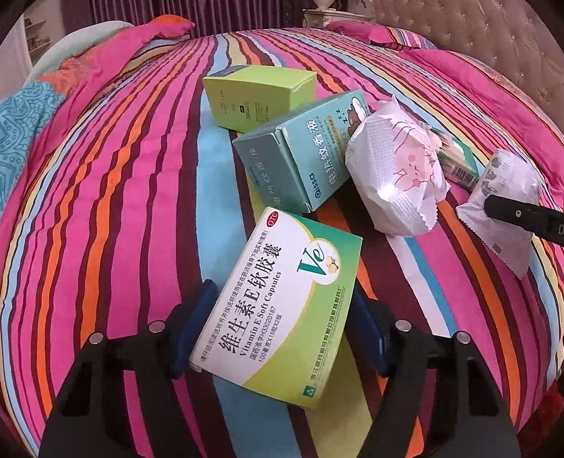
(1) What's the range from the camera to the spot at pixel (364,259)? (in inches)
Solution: 5.0 inches
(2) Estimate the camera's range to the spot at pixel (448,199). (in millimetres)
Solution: 152 millimetres
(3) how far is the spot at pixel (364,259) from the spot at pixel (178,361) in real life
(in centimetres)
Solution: 11.0 centimetres
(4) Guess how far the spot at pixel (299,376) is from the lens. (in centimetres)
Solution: 6.9 centimetres
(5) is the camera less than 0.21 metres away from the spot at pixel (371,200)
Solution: yes
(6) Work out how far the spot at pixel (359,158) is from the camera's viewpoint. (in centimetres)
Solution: 9.7 centimetres
